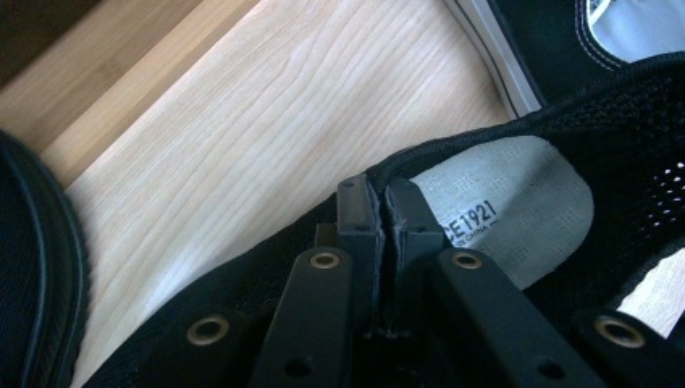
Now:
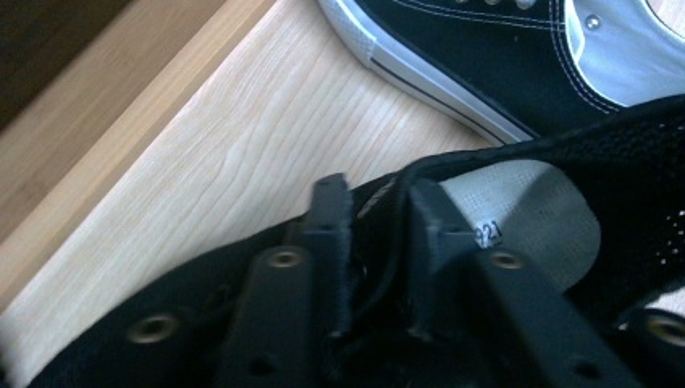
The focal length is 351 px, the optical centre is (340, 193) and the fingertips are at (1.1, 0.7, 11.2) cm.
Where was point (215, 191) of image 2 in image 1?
[278, 87]
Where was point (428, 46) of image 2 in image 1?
out of view
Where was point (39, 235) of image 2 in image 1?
[116, 109]
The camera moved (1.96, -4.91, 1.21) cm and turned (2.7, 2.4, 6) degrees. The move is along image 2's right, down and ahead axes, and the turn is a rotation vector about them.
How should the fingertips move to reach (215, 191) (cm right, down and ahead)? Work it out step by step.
Same point in image 1: (278, 87)
Lens distortion: small
Corrected for the turn = (278, 87) rotated by (-2.7, -2.4, -6) degrees = (254, 112)
Shift in y = 112 − 191 = -79 px
Pixels from centre = 112 − 193 = -81 px
Depth = (focal length × move down − pixels from centre × move ahead) / shift = (351 × (-4.91) − (-81) × 1.21) / (-79) = (-1723.41 − (-98.01)) / (-79) = -1625.4 / (-79) = 20.6 cm
Right of the camera = (x − centre x) × depth / focal length = (215 − 340) × 20.6 / 351 = -7.3 cm
Down from the camera = (y − centre y) × depth / focal length = (191 − 193) × 20.6 / 351 = -0.1 cm
Offset = (right, down, depth) − fingertips = (-7.3, -0.1, 20.6) − (1.1, 0.7, 11.2) = (-8.4, -0.8, 9.4) cm
Between the fingers? no
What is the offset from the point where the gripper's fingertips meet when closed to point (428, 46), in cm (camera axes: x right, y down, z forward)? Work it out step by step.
Same point in image 1: out of view, so can't triangulate
Depth by eye ≈ 18.7 cm
Right of the camera = (x − centre x) × depth / focal length = (428 − 340) × 18.7 / 351 = 4.7 cm
Down from the camera = (y − centre y) × depth / focal length = (46 − 193) × 18.7 / 351 = -7.8 cm
Offset = (right, down, depth) − fingertips = (4.7, -7.8, 18.7) − (1.1, 0.7, 11.2) = (3.6, -8.5, 7.5) cm
Between the fingers? no
